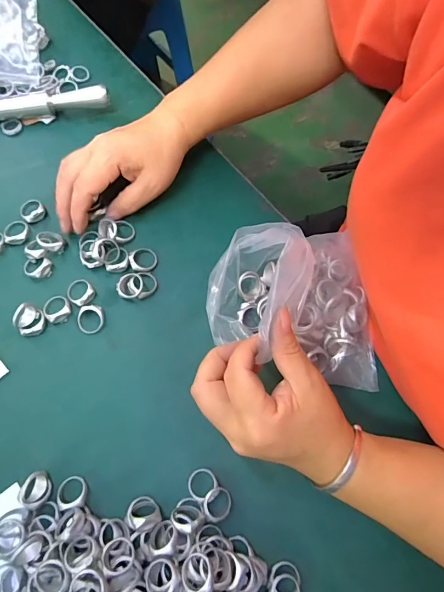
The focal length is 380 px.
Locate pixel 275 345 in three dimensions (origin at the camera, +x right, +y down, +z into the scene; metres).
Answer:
(0.035, 0.032, 0.245)

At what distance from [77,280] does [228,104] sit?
21.1 cm

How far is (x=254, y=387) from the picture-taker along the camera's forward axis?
0.238 m

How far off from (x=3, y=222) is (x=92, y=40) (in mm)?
240

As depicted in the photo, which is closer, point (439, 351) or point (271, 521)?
point (439, 351)

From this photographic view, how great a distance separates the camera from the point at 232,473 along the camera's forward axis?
0.981 ft

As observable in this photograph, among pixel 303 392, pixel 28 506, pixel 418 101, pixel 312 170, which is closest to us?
pixel 418 101

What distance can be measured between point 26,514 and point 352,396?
27.1 cm

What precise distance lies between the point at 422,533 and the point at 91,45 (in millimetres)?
555

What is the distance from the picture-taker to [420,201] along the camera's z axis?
225 millimetres

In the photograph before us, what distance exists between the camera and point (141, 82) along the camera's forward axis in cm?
42.6

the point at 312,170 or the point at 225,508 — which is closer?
the point at 225,508

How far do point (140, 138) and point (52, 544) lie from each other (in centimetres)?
32.1

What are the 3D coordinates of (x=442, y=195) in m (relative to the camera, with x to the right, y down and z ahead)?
(0.122, -0.055, 0.214)

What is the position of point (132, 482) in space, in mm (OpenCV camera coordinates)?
(-71, 147, 297)

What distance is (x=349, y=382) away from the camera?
322mm

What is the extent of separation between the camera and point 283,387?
0.252m

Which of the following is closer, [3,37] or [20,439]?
[20,439]

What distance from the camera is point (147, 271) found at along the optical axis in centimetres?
34.9

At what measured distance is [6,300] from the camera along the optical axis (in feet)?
1.122

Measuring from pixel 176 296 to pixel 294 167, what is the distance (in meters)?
1.035

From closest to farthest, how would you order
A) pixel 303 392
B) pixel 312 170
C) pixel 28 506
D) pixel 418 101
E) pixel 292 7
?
pixel 418 101 < pixel 303 392 < pixel 28 506 < pixel 292 7 < pixel 312 170

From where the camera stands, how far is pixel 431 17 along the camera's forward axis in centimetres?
20.2
